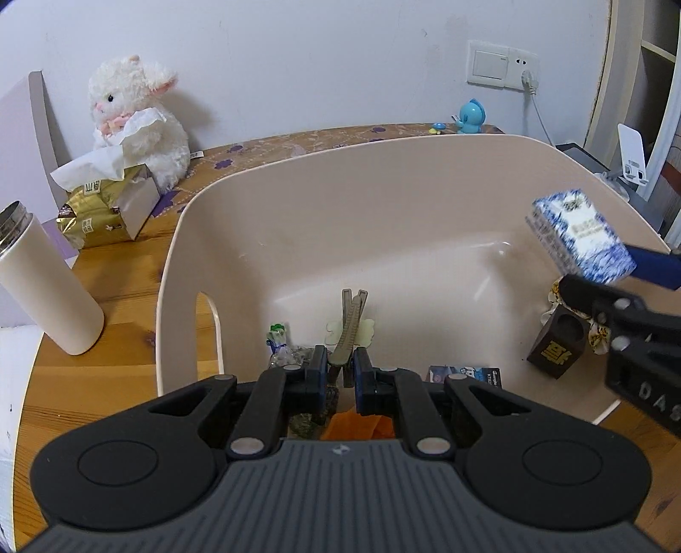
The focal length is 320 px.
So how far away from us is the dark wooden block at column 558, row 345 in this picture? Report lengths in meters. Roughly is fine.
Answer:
It's roughly 0.18 meters from the lens.
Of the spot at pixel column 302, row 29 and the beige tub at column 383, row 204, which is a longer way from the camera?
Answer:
The spot at pixel column 302, row 29.
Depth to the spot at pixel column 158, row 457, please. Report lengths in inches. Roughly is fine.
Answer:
2 inches or so.
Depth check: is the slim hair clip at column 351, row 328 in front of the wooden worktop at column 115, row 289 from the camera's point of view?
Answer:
yes
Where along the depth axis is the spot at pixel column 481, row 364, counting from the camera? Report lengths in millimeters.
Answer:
I'd estimate 217 millimeters.
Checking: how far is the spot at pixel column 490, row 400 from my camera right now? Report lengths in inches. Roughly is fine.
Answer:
About 3 inches from the camera.
